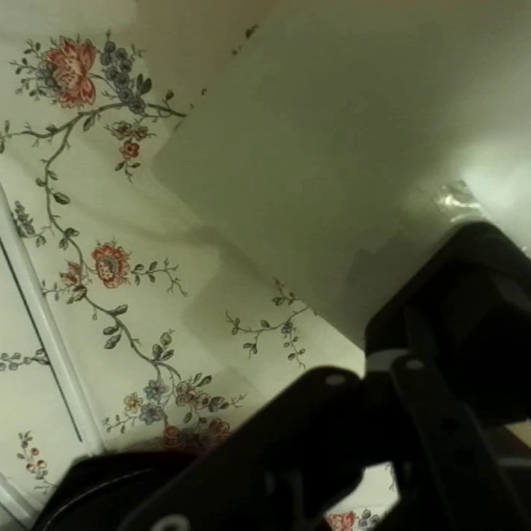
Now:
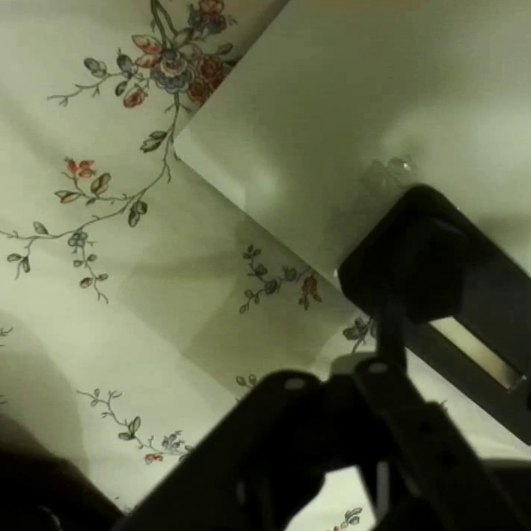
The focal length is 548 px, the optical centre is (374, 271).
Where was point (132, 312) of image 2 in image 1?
hidden
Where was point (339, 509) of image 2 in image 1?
hidden
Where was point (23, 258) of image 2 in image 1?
[249, 343]
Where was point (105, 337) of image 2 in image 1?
hidden
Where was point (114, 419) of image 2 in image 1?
hidden
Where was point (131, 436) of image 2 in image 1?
hidden
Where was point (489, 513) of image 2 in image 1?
on the gripper
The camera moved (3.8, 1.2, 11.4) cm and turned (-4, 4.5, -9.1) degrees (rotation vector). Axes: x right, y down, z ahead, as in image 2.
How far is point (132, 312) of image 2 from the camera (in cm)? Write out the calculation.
Match in image 1: hidden, so can't triangulate
Depth by eye ≈ 24.9 cm
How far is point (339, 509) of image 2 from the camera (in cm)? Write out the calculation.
Match in image 1: hidden, so can't triangulate
Depth by eye ≈ 29.1 cm
